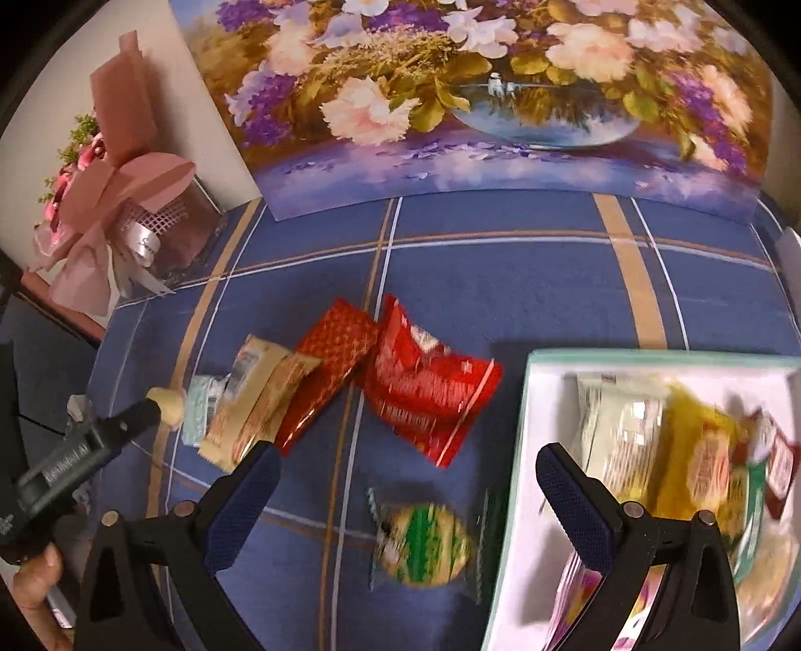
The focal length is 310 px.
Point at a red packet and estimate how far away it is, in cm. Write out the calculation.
Pixel: (426, 389)
Endpoints: (374, 355), (474, 418)
Size in pixels = √((474 − 374)² + (418 − 355)²) = 118 px
True size ≈ 6.1 cm
Distance = focal length × true size / size in pixels = 310 × 6.1 / 118 = 16.0 cm
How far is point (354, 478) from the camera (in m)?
0.18
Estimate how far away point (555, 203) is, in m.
0.23
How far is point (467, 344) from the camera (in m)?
0.20
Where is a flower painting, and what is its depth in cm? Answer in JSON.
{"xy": [343, 102], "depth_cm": 20.2}
